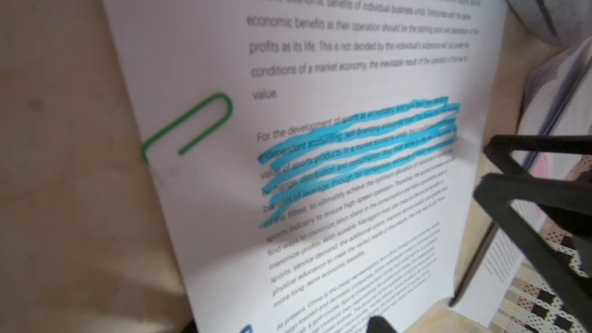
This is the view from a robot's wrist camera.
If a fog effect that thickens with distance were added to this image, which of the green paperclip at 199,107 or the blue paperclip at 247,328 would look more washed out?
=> the blue paperclip
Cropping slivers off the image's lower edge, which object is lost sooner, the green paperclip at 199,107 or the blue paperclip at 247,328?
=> the blue paperclip
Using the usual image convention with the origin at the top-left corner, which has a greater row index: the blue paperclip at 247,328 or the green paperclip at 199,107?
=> the blue paperclip
